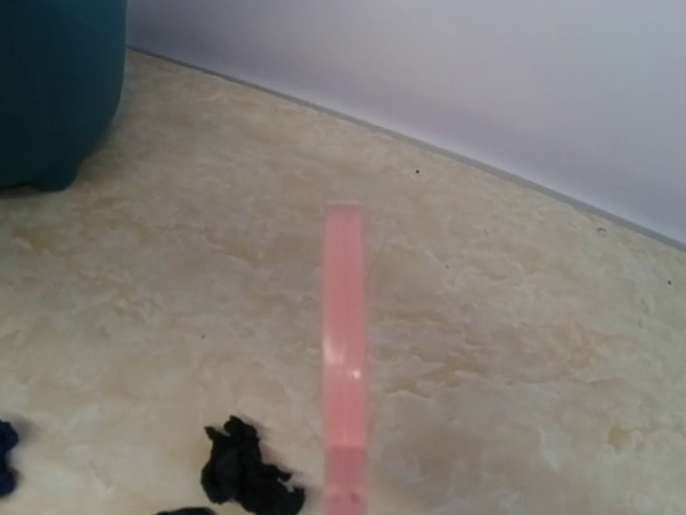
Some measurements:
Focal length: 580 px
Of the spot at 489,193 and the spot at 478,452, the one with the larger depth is the spot at 489,193.
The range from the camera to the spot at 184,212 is 41.2 centimetres.
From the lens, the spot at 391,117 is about 56.4 centimetres away.
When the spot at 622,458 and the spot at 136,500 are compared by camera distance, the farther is the spot at 622,458.
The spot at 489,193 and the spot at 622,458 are 25.5 centimetres apart.
